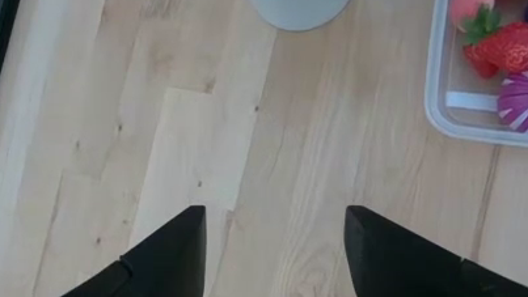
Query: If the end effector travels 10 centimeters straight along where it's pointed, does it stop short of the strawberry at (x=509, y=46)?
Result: yes
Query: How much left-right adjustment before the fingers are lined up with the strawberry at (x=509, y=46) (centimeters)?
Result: right 16.6
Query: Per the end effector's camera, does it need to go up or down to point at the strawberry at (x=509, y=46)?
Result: up
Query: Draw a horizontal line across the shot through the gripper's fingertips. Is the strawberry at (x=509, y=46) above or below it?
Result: above
